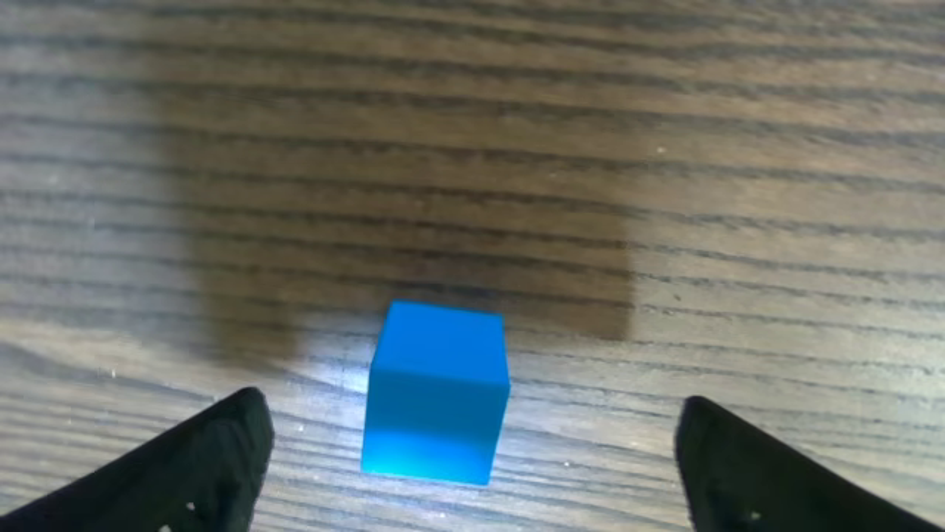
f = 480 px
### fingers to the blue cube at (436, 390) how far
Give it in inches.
It's 0.5 inches.

